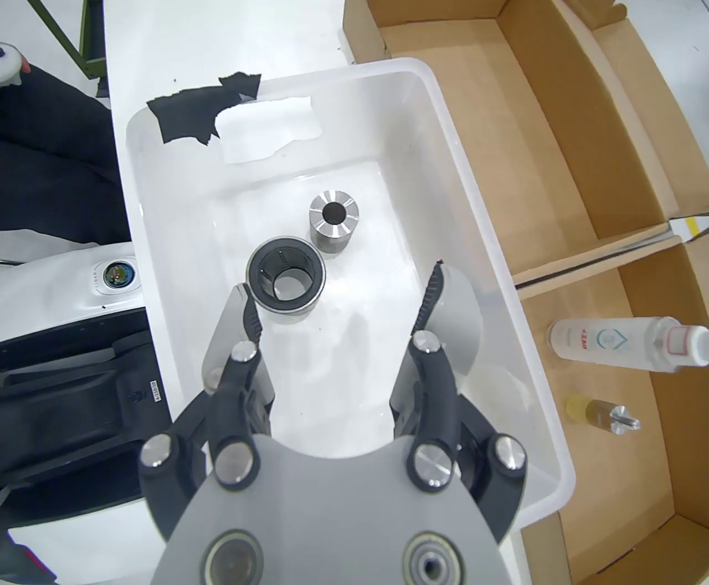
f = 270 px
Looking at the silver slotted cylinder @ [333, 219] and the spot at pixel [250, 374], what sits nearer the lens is the spot at pixel [250, 374].
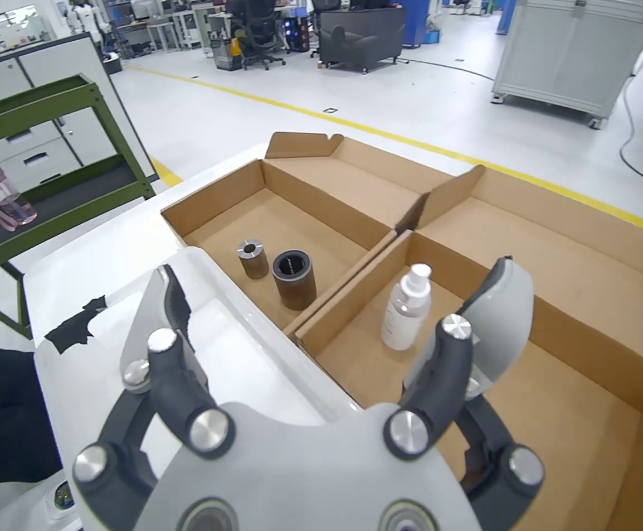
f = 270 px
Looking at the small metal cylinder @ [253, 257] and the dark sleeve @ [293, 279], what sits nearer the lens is the dark sleeve.
